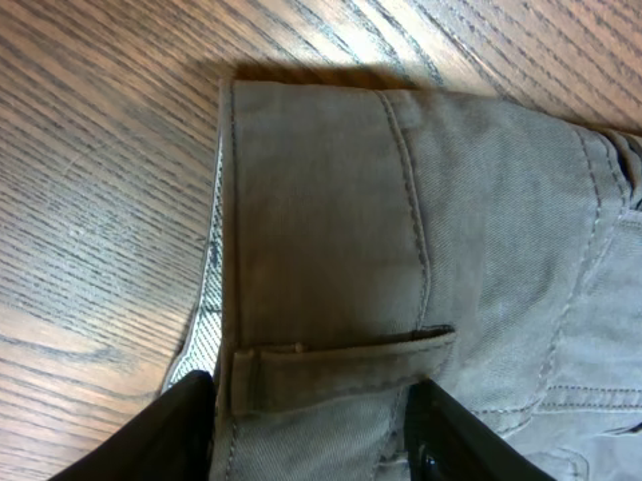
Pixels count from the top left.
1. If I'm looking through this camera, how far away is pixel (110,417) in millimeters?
186
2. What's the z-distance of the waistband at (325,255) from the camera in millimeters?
87
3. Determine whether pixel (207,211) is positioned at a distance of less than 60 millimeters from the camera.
no
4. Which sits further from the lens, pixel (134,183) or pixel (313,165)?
pixel (134,183)
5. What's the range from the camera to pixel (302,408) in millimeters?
79
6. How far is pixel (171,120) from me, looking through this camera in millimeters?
135
